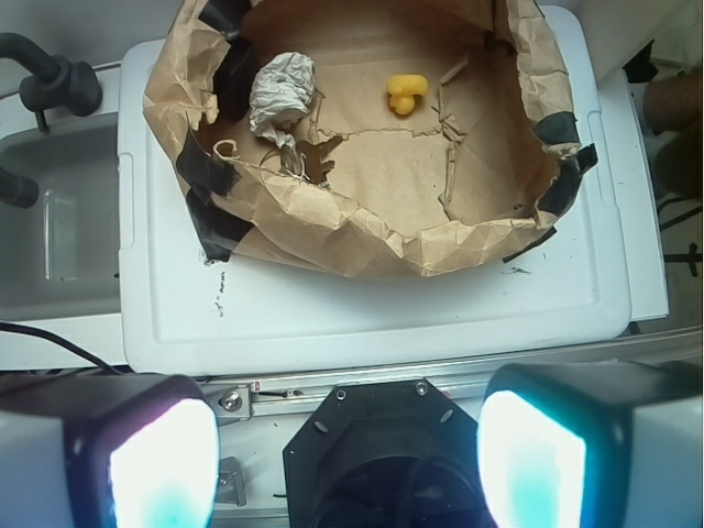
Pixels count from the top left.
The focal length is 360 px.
Work out how far the spot at <200, 168> is from the camera's viewpoint.
7.9 in.
depth of the white paper located at <281, 94>
10.0 in.
What's the distance to the spot at <384, 168> from the camera position?
11.6 in.
Estimate depth: the spot at <633, 176>.
11.4 in.
Quick one: depth of the spot at <309, 134>?
11.5 in.
